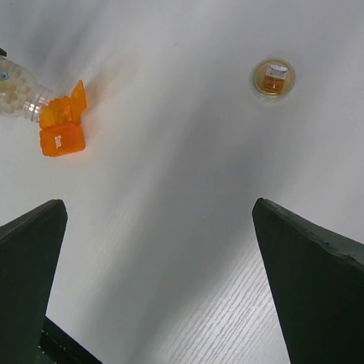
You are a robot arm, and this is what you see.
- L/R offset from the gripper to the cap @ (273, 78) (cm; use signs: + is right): 10.5
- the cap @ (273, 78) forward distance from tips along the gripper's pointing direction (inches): 6.9
